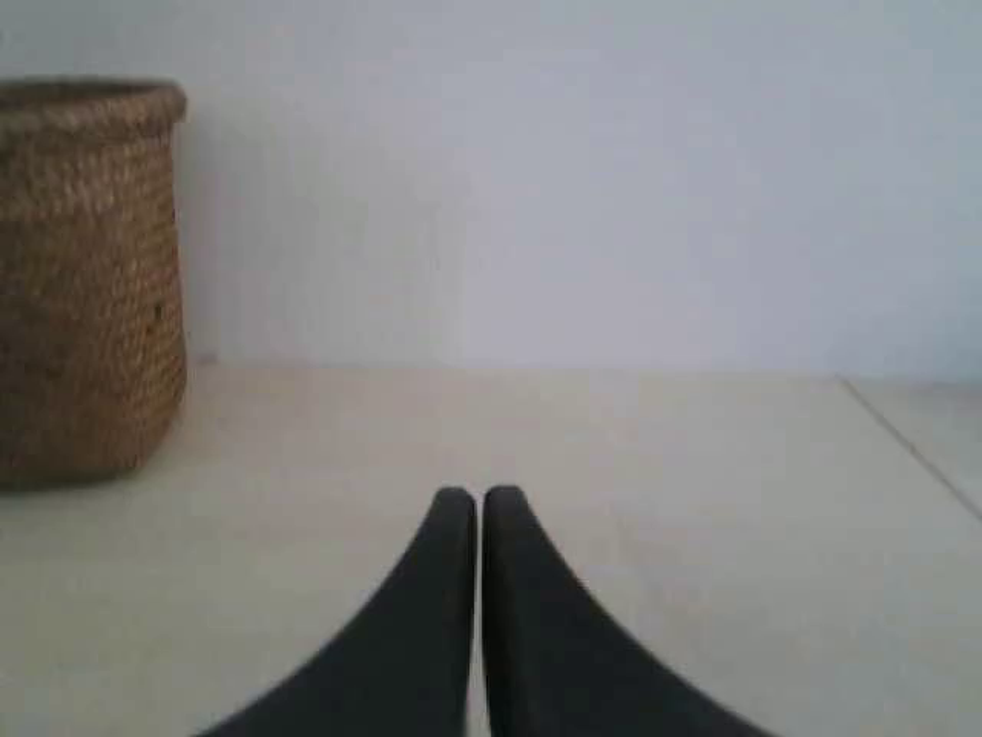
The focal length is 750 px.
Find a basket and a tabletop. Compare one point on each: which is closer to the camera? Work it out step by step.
Basket: at (85, 277), depth ≈ 46.5 cm
Tabletop: at (913, 446), depth ≈ 60.0 cm
Comparison: 46.5 < 60.0
Closer to the camera: basket
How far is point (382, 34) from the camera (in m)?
0.584
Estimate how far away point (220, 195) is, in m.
0.636
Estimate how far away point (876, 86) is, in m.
0.607
